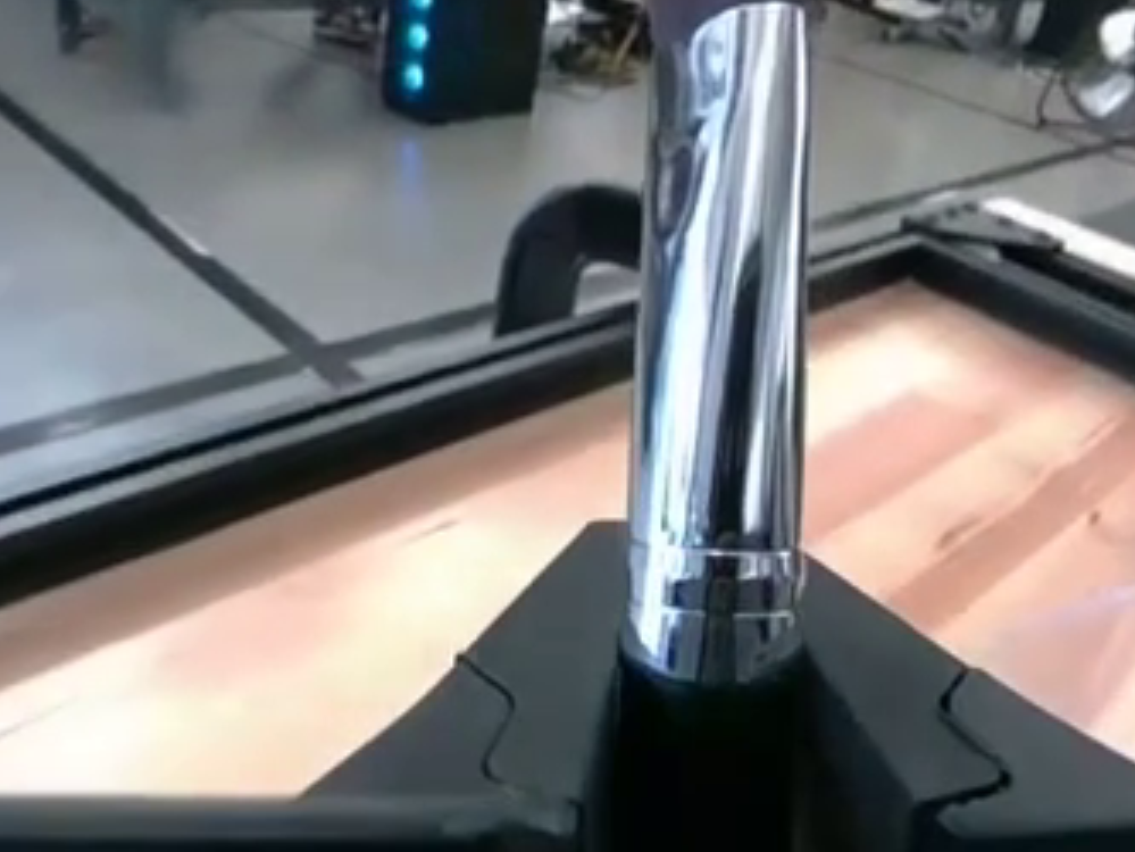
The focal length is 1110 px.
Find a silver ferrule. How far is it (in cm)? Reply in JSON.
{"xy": [717, 403], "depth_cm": 7.1}
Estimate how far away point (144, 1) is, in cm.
301.9
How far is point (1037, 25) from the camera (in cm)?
456.1
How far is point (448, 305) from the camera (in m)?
2.228
